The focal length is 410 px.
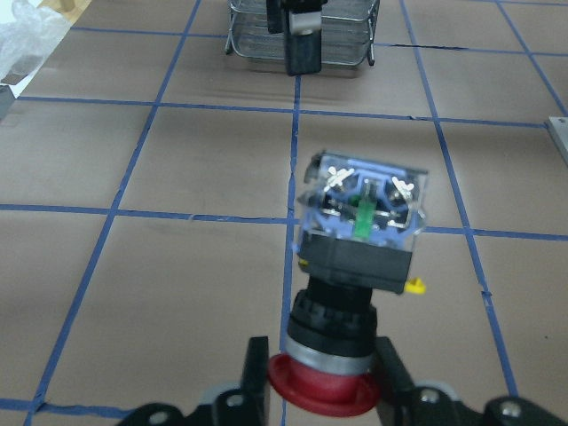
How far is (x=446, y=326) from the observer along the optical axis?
46.1 centimetres

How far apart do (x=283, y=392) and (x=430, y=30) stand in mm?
942

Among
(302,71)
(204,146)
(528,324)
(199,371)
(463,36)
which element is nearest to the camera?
(302,71)

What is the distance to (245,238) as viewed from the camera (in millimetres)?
522

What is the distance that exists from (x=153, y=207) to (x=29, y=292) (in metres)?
0.171

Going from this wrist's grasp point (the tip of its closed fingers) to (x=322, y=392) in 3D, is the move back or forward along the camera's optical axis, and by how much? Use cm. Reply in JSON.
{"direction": "back", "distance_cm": 4.2}

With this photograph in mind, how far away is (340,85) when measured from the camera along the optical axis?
0.743m

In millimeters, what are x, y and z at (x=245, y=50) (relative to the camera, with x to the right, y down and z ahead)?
(-81, -308, 778)

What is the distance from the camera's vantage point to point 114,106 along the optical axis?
0.672 m

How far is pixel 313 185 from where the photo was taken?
12.0cm

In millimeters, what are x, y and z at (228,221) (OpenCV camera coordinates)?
(-78, 12, 540)

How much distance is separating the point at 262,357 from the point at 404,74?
743 mm

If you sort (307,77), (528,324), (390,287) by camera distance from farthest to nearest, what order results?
1. (307,77)
2. (528,324)
3. (390,287)

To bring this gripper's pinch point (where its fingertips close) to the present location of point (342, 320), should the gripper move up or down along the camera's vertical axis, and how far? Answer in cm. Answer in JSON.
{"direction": "up", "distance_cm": 2.7}

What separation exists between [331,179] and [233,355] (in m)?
0.357

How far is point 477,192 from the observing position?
0.594m

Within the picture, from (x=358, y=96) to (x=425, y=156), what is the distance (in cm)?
17.3

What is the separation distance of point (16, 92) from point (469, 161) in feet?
2.451

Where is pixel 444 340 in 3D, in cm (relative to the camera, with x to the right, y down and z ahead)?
(17.1, 14.0, 45.0)

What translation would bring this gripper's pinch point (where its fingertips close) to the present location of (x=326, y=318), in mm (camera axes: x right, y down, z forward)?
(-1, -28, -41)

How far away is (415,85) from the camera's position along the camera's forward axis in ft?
2.483

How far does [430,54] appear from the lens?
0.829 meters

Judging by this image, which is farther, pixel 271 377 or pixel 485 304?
pixel 485 304

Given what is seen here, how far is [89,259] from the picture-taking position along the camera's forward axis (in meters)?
0.491

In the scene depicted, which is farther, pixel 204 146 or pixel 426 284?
pixel 204 146

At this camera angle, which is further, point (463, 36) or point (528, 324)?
point (463, 36)

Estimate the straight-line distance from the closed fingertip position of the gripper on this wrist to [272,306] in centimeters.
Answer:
31.0
